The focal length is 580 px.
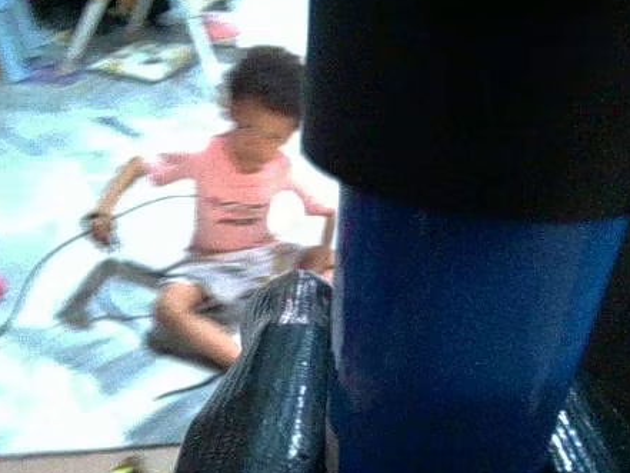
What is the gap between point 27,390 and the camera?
103.9cm

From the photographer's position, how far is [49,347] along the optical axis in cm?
112.7

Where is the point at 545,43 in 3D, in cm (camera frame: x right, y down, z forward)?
(1.8, -1.5, 4.5)

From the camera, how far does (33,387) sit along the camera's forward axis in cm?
104.6

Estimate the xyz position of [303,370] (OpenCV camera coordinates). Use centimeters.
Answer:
(-0.1, 1.5, 6.5)

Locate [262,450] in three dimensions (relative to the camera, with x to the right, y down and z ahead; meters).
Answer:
(-0.005, 0.021, 0.056)

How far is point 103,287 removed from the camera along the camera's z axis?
1.29 m

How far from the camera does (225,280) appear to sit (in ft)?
4.14

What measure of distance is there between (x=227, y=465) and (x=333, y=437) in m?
0.01

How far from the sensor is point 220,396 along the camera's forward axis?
6.6 centimetres

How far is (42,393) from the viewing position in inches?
40.90

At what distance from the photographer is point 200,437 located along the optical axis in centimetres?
6.2

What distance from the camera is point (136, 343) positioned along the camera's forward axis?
3.805 feet
